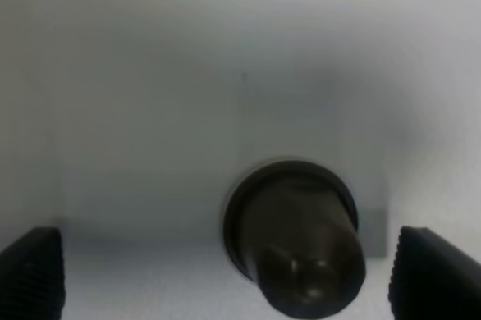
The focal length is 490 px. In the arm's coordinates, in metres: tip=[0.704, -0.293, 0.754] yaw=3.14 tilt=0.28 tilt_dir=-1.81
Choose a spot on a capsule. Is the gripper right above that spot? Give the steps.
Capsule: at (295, 240)
Spot straight below the gripper: (233, 259)
Error right in the picture ≈ 0.010 m
Error up in the picture ≈ 0.013 m
Picture right, in the arm's axes = (cos(yaw), sin(yaw)) = (cos(3.14), sin(3.14)) = (-1.000, 0.002)
Picture up, in the arm's axes = (-sin(yaw), cos(yaw)) = (-0.002, -1.000)
Move = error right * picture right + error up * picture up = 0.010 * (-1.000, 0.002) + 0.013 * (-0.002, -1.000) = (-0.010, -0.013) m
Goal = tip + move = (0.704, -0.293) + (-0.010, -0.013) = (0.694, -0.306) m
Length of the move = sqrt((-0.010)^2 + (-0.013)^2) = 0.016 m
Lined up (within 0.02 m)? 0.016 < 0.02, so yes
